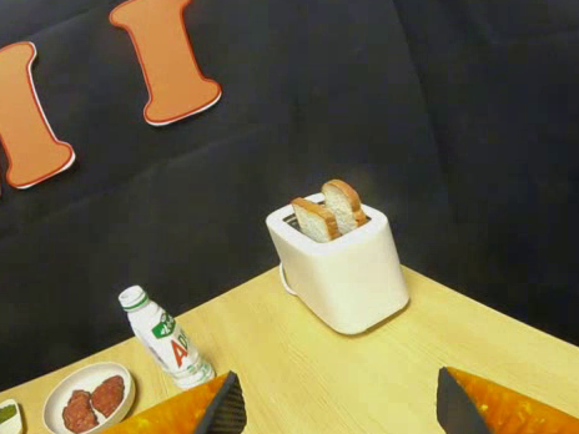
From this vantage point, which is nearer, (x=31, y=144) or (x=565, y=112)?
(x=565, y=112)

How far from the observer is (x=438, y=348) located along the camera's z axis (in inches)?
17.61

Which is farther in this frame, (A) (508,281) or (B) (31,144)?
(A) (508,281)

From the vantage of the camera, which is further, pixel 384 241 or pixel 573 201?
pixel 573 201

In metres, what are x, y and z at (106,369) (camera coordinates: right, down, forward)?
(-0.337, 0.313, 0.625)

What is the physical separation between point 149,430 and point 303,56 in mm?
842

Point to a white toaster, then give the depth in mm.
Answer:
[337, 271], 485 mm

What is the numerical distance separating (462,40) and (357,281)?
61.5cm

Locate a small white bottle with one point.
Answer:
(162, 338)

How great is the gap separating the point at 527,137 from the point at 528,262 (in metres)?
0.34

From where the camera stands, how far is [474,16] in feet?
2.12

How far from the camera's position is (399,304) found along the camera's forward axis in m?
0.53

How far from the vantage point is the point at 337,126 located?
871mm

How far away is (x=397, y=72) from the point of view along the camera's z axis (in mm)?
883

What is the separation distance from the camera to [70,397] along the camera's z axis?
0.57m

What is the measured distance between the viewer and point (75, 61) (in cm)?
64.6

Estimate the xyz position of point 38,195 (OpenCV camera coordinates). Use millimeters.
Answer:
(-507, -43, 690)

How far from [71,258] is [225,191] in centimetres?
36.9

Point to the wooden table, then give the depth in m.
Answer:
(503, 344), 0.404 m

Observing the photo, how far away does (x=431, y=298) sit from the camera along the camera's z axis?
54.1 centimetres
